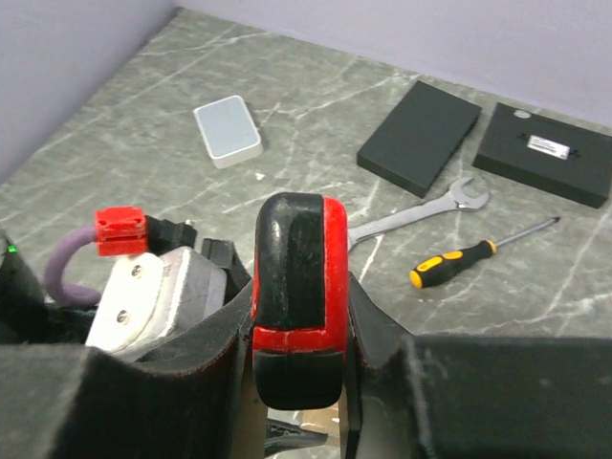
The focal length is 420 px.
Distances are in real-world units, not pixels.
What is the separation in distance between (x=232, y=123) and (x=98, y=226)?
1.421 feet

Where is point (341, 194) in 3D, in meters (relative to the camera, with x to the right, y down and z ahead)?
(0.046, -0.044, 0.527)

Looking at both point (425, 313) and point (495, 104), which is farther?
point (495, 104)

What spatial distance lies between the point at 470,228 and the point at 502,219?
0.041 meters

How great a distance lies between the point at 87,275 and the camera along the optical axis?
0.503 m

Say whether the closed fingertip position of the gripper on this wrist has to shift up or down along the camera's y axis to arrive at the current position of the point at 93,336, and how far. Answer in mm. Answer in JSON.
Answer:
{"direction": "down", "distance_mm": 23}

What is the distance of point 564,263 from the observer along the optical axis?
1.489ft

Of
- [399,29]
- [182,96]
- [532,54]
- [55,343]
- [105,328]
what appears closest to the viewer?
[105,328]

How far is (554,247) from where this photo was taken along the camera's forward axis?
46.4 cm

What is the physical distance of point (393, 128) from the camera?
0.540 meters

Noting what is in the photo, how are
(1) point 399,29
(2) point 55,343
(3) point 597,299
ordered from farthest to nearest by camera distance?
(1) point 399,29
(3) point 597,299
(2) point 55,343

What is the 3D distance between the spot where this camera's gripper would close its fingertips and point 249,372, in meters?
0.059

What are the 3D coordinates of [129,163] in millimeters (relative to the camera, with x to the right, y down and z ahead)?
(-243, -91, 583)

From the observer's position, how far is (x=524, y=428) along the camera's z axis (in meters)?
0.029

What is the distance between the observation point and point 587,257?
45.5 centimetres

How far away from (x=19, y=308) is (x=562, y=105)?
64.2 centimetres

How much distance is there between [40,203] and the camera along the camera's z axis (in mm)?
564

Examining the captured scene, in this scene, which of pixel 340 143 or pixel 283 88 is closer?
pixel 340 143

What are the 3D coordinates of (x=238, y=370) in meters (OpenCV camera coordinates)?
(-0.013, 0.028, 0.084)

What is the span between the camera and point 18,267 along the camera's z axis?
0.185 meters

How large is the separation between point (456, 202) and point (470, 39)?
234 millimetres

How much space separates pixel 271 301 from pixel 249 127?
50.7cm

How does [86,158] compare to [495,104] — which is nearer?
[495,104]

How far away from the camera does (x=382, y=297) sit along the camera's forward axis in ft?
1.492

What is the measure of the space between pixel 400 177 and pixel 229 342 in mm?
452

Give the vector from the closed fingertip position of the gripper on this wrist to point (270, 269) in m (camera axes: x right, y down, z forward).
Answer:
(-0.009, -0.009, -0.060)

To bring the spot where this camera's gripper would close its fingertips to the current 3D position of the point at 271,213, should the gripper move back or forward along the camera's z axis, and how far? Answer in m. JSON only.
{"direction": "back", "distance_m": 0.059}
